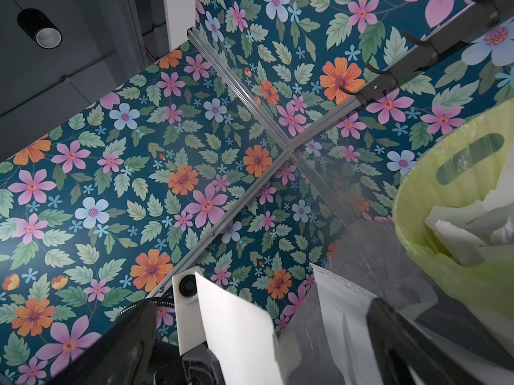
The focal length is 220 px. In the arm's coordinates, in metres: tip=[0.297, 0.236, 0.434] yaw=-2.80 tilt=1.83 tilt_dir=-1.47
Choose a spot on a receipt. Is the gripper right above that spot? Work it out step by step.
Receipt: pixel (237, 326)
Spot straight below the gripper: (265, 320)
Error right in the image: about -0.021 m
Error up in the image: about 0.017 m (measured parallel to the ground, though from here the point appears below the landing spot)
Image right, in the arm's axes = (cos(yaw), sin(yaw)) = (cos(-2.80), sin(-2.80)) = (-0.942, -0.335)
Image up, in the arm's axes = (-sin(yaw), cos(yaw)) = (0.335, -0.942)
Move = error right * image right + error up * image up = -0.021 * (-0.942, -0.335) + 0.017 * (0.335, -0.942) = (0.025, -0.009) m
New position = tip + move = (0.297, 0.236) + (0.025, -0.009) = (0.322, 0.227) m
Distance to move = sqrt(0.025^2 + (-0.009)^2) = 0.027 m
Lined up (within 0.02 m)? 0.027 >= 0.02, so no
